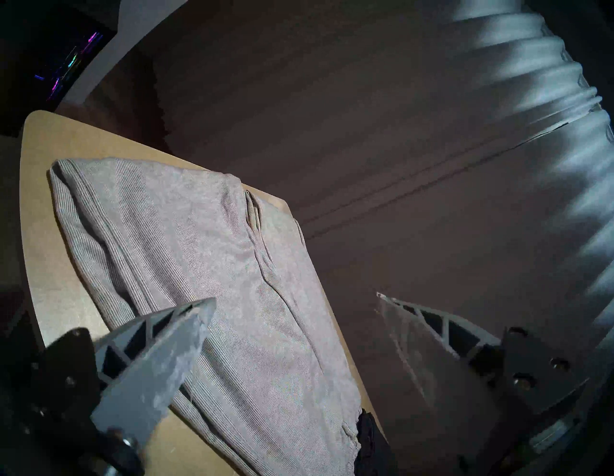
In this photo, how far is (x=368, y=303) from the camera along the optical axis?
1115 mm

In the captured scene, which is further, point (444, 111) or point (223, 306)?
point (444, 111)

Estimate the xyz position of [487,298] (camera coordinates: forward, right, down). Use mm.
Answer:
(977, 866, 288)

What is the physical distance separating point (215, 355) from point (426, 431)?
142.3cm

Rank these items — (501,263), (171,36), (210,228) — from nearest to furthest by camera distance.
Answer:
(210,228) < (501,263) < (171,36)

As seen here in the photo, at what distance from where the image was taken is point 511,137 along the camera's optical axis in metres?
0.945

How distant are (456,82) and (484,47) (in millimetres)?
335

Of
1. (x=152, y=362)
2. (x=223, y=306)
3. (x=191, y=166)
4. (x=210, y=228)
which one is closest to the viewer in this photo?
(x=152, y=362)

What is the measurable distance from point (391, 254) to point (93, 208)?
111.3 cm

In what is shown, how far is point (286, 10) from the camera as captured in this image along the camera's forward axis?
1235 mm

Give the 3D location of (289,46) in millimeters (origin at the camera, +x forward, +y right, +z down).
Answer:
(1225, -69, -1101)

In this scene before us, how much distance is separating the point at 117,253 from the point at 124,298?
0.105 ft

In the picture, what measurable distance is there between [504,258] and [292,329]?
115.0 centimetres

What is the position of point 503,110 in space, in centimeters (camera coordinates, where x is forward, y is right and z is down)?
(95.0, 100.1, -62.3)

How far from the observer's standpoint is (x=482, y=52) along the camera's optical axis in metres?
0.961

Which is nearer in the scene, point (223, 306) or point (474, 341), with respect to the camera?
point (474, 341)

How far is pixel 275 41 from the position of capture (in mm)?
1247

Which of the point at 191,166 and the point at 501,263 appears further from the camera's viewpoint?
the point at 501,263

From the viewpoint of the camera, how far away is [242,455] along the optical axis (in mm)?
164

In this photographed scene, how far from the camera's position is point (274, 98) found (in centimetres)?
123.9

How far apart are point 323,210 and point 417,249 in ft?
1.592

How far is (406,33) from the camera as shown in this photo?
106.1 cm

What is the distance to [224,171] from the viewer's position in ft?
4.293
